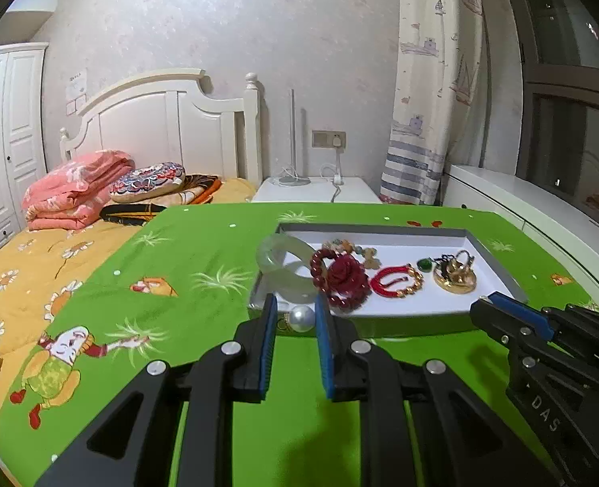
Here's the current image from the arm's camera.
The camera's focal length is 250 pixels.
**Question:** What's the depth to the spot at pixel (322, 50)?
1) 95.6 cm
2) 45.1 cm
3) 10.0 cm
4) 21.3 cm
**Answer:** 1) 95.6 cm

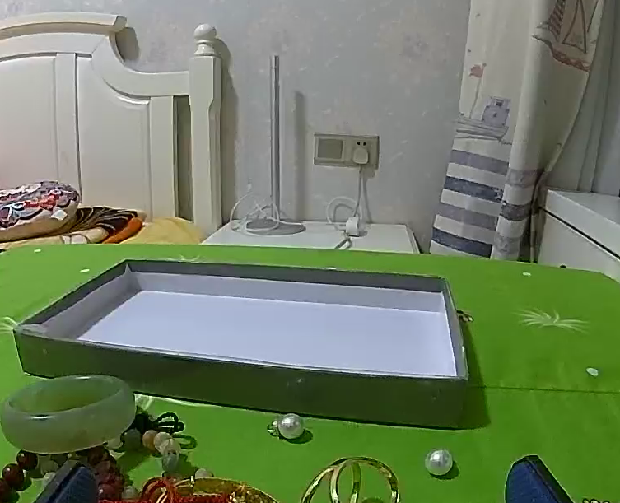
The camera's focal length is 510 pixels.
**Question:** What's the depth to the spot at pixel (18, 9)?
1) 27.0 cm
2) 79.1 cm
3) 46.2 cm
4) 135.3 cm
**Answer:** 4) 135.3 cm

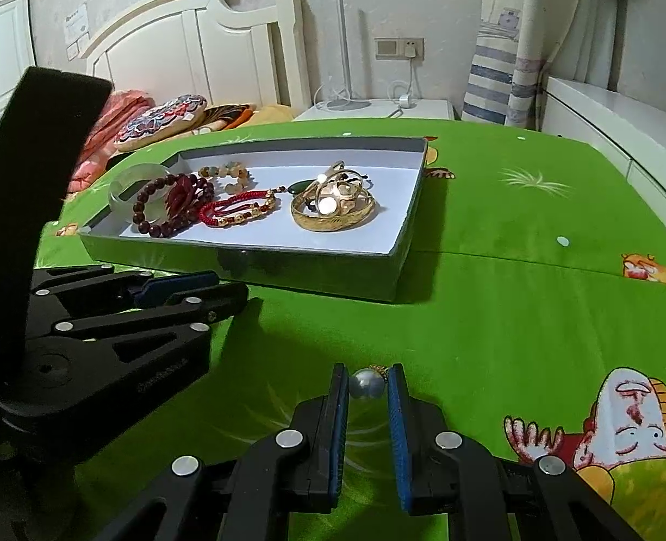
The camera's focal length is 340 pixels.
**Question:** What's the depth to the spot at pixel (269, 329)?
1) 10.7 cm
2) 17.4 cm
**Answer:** 2) 17.4 cm

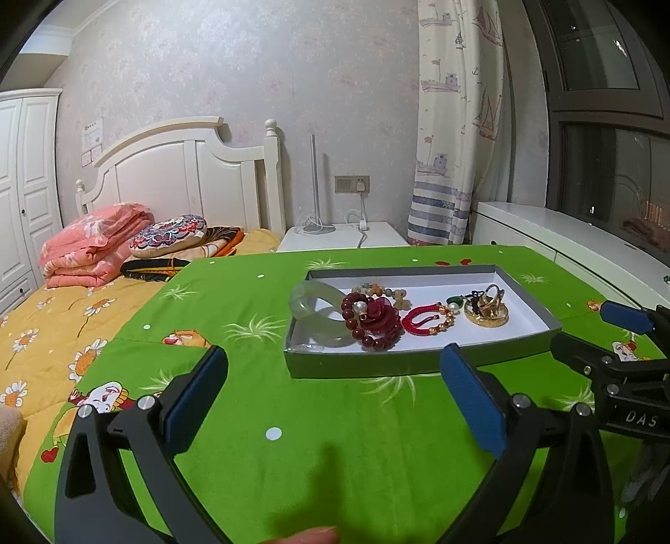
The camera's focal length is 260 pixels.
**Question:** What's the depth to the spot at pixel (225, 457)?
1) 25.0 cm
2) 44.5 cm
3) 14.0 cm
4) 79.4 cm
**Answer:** 3) 14.0 cm

